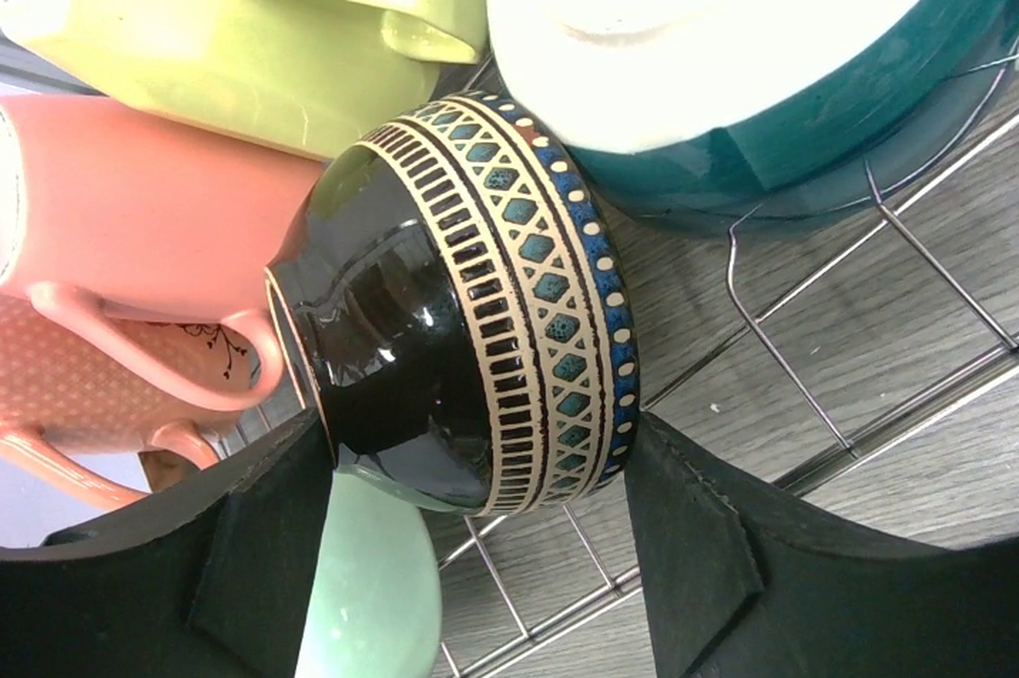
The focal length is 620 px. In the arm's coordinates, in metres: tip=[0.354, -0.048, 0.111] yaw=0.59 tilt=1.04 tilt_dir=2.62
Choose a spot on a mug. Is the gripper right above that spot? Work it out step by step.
Mug: pixel (128, 212)
Going straight down, the gripper lands at: (476, 419)
Offset right in the picture ≈ -0.110 m
Offset up in the picture ≈ 0.059 m
Picture right, in the arm's axes = (cos(yaw), sin(yaw)) = (cos(0.59), sin(0.59)) = (0.831, 0.556)
Picture up, in the arm's axes = (-sin(yaw), cos(yaw)) = (-0.556, 0.831)
Move = offset right × picture right + offset up × picture up = -0.110 × (0.831, 0.556) + 0.059 × (-0.556, 0.831) = (-0.124, -0.012) m
New position = tip + move = (0.354, -0.048) + (-0.124, -0.012) = (0.230, -0.060) m
Length of the move = √((-0.124)² + (-0.012)²) = 0.125 m
Lined up (within 0.02 m)? 0.125 ≥ 0.02, so no
